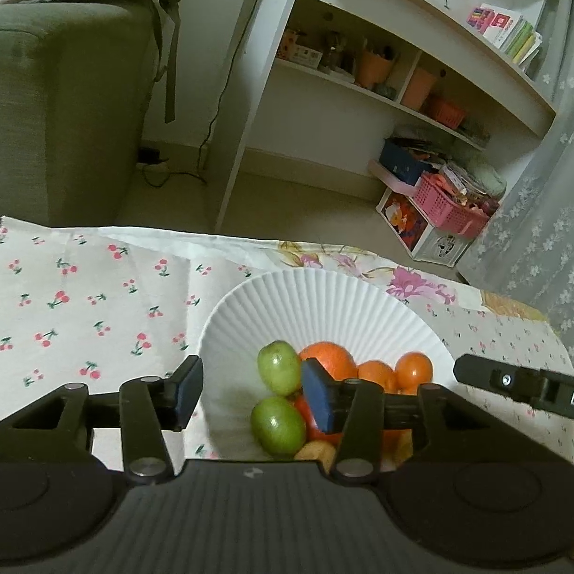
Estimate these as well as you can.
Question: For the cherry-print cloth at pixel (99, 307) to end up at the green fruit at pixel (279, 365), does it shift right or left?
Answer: right

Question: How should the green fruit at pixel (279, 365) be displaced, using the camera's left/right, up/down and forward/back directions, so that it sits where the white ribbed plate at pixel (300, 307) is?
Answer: 2.0 centimeters right, 3.2 centimeters up, 5.5 centimeters forward

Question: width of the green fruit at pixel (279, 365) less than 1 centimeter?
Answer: no

